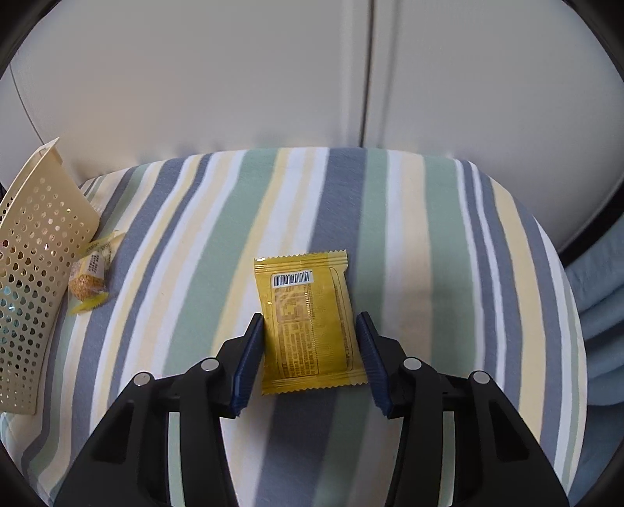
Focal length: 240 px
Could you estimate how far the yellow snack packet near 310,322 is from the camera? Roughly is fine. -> 12 centimeters
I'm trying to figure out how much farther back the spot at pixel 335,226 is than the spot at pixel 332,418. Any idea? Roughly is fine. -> 6 centimeters
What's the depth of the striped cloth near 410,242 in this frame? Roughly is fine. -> 15 centimeters
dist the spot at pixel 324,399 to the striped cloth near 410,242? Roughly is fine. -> 11 centimeters
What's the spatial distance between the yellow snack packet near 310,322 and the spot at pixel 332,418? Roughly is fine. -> 5 centimeters
